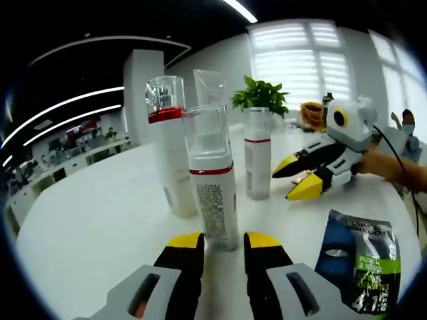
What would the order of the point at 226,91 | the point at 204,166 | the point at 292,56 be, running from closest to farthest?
the point at 204,166 < the point at 226,91 < the point at 292,56

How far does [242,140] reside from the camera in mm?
603

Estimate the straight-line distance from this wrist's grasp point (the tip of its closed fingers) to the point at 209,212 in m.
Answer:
0.034

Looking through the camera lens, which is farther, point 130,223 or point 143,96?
point 143,96

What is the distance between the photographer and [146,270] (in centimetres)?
5.3

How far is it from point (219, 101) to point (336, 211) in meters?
0.217

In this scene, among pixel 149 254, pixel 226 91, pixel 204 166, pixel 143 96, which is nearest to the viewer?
pixel 204 166

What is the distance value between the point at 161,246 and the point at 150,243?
0.015 meters

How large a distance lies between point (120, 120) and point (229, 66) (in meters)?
4.583

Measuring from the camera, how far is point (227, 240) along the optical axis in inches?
4.36

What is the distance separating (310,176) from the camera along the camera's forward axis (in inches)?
5.93

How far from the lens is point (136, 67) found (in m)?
1.761

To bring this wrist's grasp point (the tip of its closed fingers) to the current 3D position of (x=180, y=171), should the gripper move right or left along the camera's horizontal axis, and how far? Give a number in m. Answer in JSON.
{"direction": "left", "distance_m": 0.039}

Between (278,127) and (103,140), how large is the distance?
3572 millimetres

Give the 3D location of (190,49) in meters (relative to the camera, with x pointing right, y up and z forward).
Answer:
(-0.700, 2.844, 2.425)

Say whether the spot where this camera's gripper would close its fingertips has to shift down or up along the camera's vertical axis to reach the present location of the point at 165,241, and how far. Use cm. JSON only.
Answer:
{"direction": "down", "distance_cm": 2.8}

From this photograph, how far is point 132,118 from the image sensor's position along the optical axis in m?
2.117

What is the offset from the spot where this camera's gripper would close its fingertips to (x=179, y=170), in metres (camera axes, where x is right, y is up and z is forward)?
(-0.040, 0.049, 0.021)

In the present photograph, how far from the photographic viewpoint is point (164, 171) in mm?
145

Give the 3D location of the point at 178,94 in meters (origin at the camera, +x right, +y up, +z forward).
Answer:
(-0.044, 0.079, 0.132)

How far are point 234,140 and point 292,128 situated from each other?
1.881ft

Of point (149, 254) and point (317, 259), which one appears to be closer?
point (317, 259)

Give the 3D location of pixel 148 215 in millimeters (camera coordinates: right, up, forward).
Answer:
(-101, -65, 175)

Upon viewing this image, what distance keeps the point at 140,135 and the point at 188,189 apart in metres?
2.544

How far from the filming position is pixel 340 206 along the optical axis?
140 millimetres

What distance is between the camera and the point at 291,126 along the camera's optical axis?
1.041m

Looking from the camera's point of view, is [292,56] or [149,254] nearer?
[149,254]
